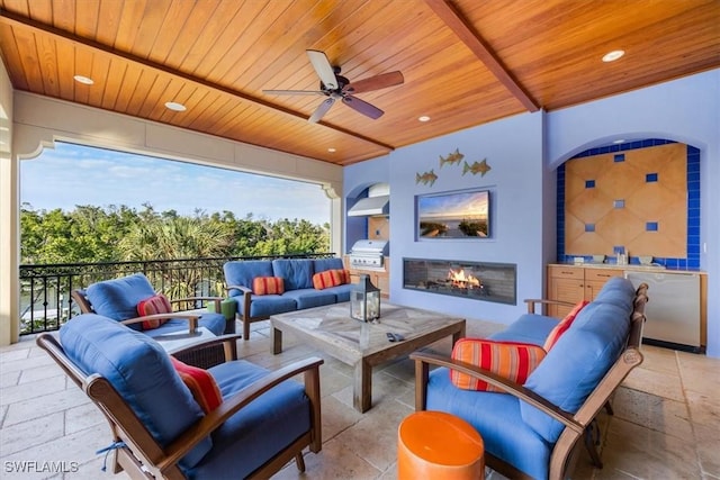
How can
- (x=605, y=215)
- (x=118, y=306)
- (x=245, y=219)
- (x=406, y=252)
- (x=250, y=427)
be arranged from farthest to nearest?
(x=245, y=219) → (x=406, y=252) → (x=605, y=215) → (x=118, y=306) → (x=250, y=427)

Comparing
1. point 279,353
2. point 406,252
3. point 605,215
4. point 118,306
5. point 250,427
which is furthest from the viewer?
point 406,252

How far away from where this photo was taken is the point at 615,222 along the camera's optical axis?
404 centimetres

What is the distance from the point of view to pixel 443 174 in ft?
16.3

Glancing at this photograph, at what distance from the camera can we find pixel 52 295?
419cm

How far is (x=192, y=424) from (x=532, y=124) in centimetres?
468

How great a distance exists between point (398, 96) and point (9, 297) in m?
5.05

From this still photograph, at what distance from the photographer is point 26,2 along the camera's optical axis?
212cm

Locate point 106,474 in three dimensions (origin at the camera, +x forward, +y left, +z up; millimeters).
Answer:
(1557, 1323, -1226)

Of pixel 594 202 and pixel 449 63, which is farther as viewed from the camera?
pixel 594 202

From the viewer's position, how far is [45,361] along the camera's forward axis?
2.97 meters

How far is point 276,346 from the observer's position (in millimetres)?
3121

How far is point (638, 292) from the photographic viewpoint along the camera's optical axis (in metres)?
1.99

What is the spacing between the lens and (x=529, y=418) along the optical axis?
1.27m

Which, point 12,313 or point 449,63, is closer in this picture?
point 449,63

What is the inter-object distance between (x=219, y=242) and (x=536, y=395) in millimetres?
6998

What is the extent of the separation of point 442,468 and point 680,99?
4.34m

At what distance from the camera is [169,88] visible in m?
3.39

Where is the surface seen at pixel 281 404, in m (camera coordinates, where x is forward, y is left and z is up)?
(1.43, 0.37, -0.79)

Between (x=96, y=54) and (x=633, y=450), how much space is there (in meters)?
5.08

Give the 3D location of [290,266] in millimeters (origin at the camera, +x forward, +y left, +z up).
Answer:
(4602, 1066, -416)

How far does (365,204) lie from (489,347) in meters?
5.36

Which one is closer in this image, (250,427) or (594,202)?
(250,427)
